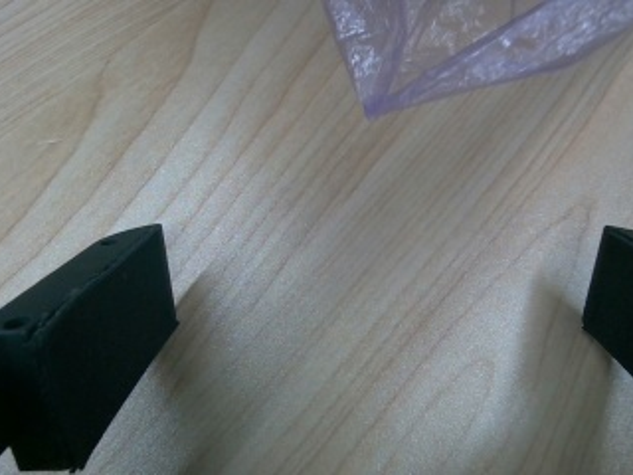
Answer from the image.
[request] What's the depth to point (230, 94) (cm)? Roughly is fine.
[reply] I'd say 12 cm.
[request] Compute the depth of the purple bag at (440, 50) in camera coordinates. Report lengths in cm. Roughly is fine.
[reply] Depth: 13 cm.
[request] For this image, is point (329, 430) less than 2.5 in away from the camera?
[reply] No.
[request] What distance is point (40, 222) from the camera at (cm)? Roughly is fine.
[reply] Depth: 11 cm.
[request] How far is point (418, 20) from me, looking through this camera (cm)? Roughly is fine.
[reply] Maybe 13 cm.
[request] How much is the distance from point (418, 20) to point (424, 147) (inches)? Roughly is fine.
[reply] approx 2 in
